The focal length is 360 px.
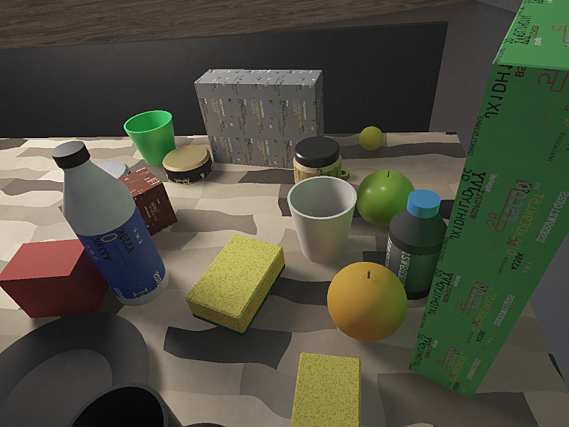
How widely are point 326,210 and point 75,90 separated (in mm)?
929

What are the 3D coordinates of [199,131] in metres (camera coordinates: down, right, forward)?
(-0.244, -0.253, 1.073)

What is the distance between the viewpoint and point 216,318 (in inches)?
15.80

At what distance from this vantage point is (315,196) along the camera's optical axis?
1.566 feet

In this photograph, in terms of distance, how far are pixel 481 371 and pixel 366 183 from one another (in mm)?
258

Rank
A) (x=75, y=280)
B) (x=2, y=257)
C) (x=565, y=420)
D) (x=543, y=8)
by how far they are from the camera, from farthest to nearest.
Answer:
(x=2, y=257), (x=75, y=280), (x=565, y=420), (x=543, y=8)

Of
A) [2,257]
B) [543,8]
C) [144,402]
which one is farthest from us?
[2,257]

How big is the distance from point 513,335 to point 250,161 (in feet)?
1.54

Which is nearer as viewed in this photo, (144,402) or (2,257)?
(144,402)

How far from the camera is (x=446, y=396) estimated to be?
336 mm

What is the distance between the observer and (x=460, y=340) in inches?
11.46

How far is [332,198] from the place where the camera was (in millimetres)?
475

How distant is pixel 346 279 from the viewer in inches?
14.22

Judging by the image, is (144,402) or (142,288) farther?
(142,288)

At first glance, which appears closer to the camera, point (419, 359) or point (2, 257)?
point (419, 359)

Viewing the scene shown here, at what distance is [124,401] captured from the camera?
26.7cm

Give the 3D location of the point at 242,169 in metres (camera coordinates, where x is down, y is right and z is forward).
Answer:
(-0.080, -0.077, 0.659)

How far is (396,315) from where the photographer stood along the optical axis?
0.34m

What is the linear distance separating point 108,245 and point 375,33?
0.75m

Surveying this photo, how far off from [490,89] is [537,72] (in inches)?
0.74

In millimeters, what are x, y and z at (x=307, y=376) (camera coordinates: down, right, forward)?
(151, 21, 333)

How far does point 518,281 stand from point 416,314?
188 millimetres

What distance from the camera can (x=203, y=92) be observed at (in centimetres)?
59.2
